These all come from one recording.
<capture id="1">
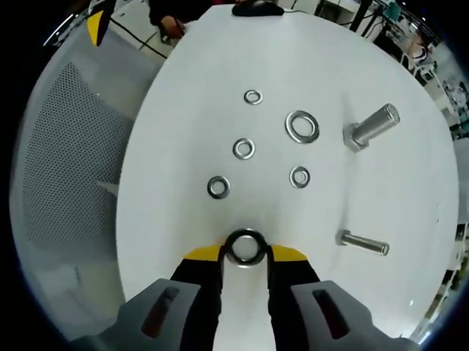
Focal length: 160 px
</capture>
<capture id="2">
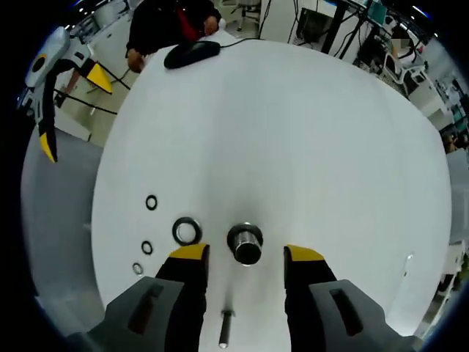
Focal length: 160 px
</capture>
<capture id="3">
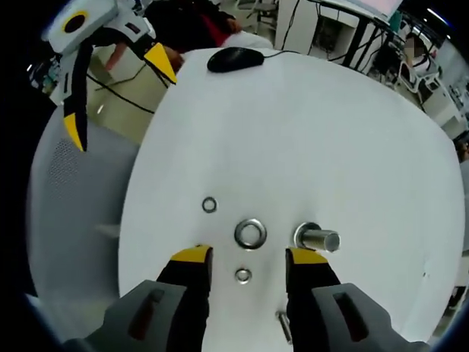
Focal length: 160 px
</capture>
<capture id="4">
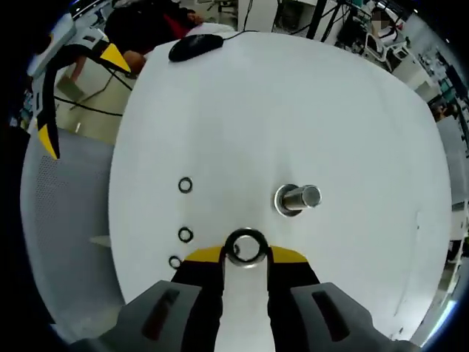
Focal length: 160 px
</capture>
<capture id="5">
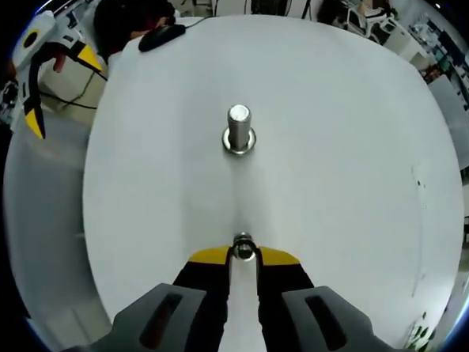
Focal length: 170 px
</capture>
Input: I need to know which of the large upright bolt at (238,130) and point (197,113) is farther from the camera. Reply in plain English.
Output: Point (197,113).
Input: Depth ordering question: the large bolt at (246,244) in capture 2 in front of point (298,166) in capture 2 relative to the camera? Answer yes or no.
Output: Yes.
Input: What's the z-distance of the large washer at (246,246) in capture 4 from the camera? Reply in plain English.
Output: Its depth is about 16.3 cm.
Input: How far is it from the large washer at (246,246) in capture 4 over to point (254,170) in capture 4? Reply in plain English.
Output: Approximately 8.8 cm.
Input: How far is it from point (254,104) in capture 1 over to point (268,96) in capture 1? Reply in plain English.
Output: Around 1.9 cm, point to point.
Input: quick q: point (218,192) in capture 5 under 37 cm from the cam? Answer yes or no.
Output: Yes.
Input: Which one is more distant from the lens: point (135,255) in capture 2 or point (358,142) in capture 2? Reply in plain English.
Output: Point (358,142) in capture 2 is more distant.
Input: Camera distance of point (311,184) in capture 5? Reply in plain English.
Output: Depth: 17.7 cm.
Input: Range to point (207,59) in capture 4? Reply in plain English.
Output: It's roughly 22.8 cm from the lens.
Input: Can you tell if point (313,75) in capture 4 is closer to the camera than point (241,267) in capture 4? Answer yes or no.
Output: No.
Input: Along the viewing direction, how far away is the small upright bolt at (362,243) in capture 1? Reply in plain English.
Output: Depth: 8.7 cm.
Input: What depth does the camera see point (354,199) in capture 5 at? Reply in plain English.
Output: I'd say 17.1 cm.
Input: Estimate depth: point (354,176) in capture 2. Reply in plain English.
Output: Roughly 17.1 cm from the viewpoint.
